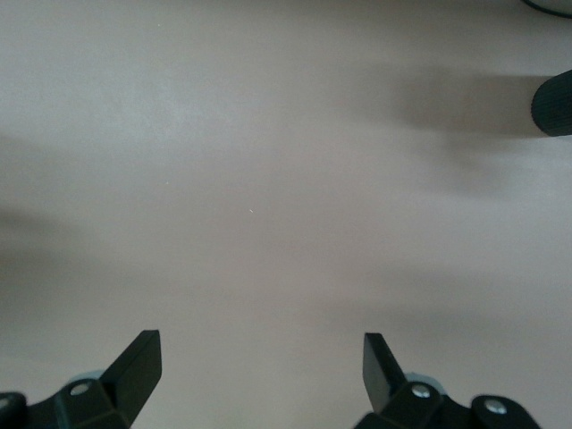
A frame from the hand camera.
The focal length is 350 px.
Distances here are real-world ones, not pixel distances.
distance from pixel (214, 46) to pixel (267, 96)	117 millimeters
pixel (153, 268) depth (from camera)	602 millimeters
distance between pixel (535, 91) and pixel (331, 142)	336 millimeters
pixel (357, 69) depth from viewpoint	552 millimeters
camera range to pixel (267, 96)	561 millimeters
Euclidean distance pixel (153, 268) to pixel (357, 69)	480 millimeters
